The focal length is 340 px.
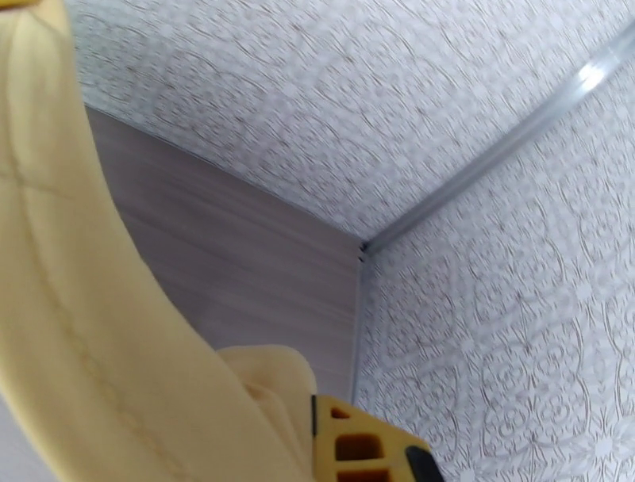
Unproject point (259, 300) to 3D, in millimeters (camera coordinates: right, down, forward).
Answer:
(-93, 93, 552)

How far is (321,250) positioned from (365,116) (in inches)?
11.17

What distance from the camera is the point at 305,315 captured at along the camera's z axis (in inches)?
23.22

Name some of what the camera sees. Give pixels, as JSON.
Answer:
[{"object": "cloth", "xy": [80, 318]}]

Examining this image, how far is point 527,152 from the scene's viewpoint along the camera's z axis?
19.29 inches

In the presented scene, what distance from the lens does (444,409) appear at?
441 mm

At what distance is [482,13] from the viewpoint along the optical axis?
35.4 centimetres

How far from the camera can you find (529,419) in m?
0.315

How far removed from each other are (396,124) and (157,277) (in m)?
0.468

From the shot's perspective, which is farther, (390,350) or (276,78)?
(390,350)

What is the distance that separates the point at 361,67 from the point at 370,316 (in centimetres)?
49.1

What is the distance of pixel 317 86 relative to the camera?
0.507 m

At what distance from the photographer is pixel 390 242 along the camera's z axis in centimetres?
74.5

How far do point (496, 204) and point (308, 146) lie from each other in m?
0.362

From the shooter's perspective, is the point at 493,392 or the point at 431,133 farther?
the point at 431,133

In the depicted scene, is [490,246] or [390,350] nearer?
[490,246]

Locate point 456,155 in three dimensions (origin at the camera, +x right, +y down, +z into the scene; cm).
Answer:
(26.7, -16.8, 57.5)

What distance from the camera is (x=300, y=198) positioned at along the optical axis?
2.349ft
